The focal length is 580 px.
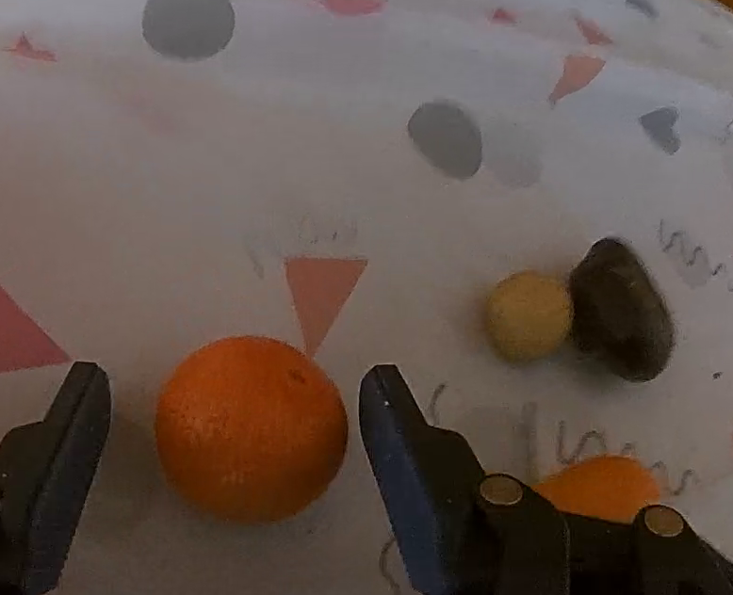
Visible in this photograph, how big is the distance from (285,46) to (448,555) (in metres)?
0.165

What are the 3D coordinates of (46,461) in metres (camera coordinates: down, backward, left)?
(0.027, -0.077, 0.048)

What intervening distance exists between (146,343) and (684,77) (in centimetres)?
28.2

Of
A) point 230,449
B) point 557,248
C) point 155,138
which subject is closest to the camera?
point 230,449

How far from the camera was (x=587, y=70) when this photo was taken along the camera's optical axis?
0.226 metres

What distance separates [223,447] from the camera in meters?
0.099

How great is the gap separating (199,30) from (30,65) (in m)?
0.057

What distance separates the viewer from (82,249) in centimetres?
13.3

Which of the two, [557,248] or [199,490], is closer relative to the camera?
[199,490]

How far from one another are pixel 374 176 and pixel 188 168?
0.060m

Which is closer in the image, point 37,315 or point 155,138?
point 37,315

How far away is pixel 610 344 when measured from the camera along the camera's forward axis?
166 mm

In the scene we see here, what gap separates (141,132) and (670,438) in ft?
0.667

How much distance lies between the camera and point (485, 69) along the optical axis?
212 mm

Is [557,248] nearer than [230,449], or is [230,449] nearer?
[230,449]

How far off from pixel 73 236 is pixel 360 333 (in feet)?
0.261

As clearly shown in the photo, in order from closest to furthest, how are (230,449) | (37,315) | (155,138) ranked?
(230,449)
(37,315)
(155,138)

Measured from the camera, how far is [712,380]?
0.204 m

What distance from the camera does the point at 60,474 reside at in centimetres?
7.9

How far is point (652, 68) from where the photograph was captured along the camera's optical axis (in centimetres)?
24.5

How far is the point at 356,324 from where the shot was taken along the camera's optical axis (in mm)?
156

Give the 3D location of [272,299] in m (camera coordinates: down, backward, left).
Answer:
(0.001, -0.149, 0.024)

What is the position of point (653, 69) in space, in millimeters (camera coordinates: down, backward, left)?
(-103, -245, -148)
